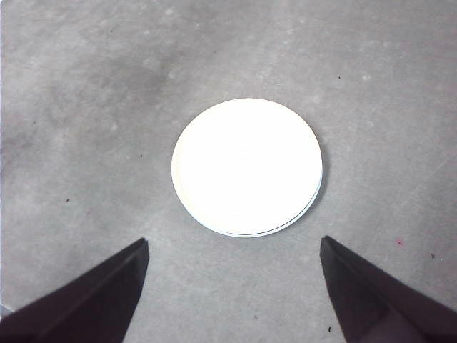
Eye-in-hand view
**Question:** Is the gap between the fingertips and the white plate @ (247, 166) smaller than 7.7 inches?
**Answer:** no

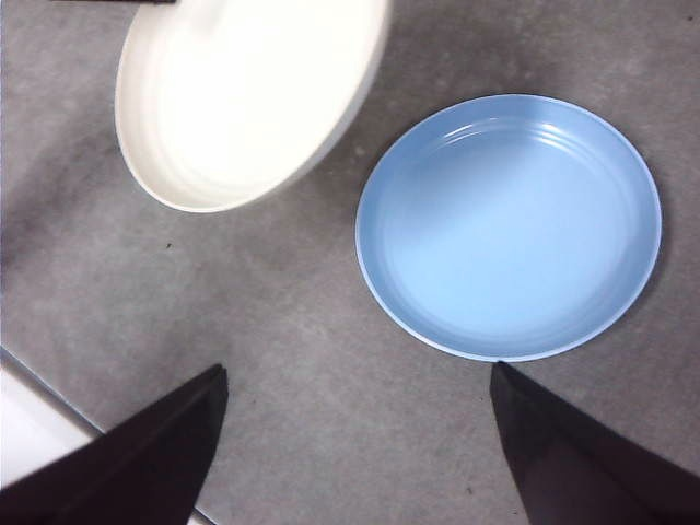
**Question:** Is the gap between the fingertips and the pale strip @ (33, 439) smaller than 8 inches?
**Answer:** no

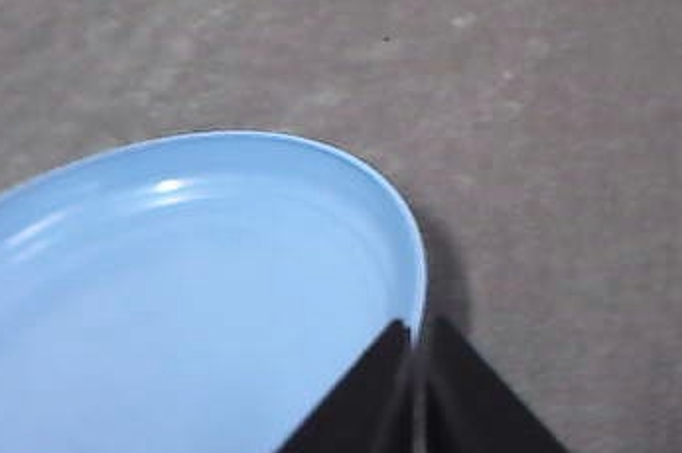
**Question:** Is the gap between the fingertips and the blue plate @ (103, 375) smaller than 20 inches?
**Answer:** yes

